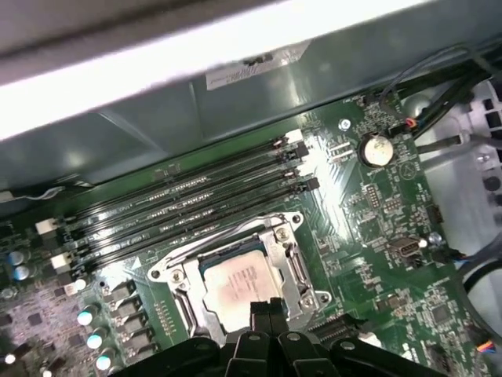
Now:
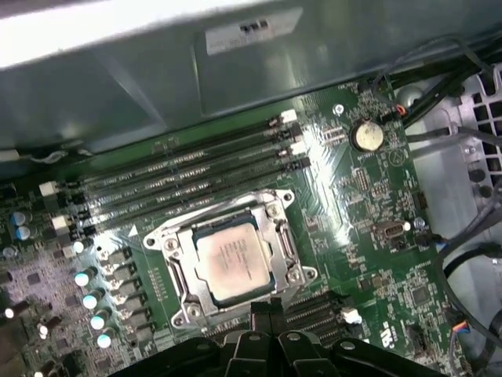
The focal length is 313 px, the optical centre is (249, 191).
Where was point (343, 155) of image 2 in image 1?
[352, 172]
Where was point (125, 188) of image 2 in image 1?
[126, 219]
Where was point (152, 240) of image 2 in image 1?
[157, 272]
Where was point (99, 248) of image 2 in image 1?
[102, 283]
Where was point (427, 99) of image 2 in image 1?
[436, 107]
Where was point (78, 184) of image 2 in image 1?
[77, 219]
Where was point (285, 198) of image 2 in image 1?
[294, 220]
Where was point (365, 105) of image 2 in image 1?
[373, 118]
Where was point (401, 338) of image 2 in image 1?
[423, 359]
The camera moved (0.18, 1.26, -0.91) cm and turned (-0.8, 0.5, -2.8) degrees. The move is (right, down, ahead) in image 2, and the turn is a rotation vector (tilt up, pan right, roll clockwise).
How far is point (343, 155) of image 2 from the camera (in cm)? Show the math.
Match in image 1: (352, 172)
Lens distortion: small
With the camera's turn undone = (352, 172) rotated by (0.8, -0.5, 2.8) degrees = (350, 173)
Disparity in y = 173 − 155 = 18 px
Pixels from centre = 173 − 191 = -18 px
Depth = (focal length × move down − pixels from centre × move ahead) / disparity = (313 × 1.26 − (-18) × (-0.91)) / 18 = (394.38 − 16.38) / 18 = 378 / 18 = 21.0 cm
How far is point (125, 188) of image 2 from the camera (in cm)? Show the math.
Match in image 1: (126, 219)
Lens distortion: small
With the camera's turn undone = (126, 219) rotated by (0.8, -0.5, 2.8) degrees = (122, 209)
Disparity in y = 209 − 188 = 21 px
Pixels from centre = 209 − 191 = 18 px
Depth = (focal length × move down − pixels from centre × move ahead) / disparity = (313 × 1.26 − 18 × (-0.91)) / 21 = (394.38 − (-16.38)) / 21 = 410.76 / 21 = 19.6 cm
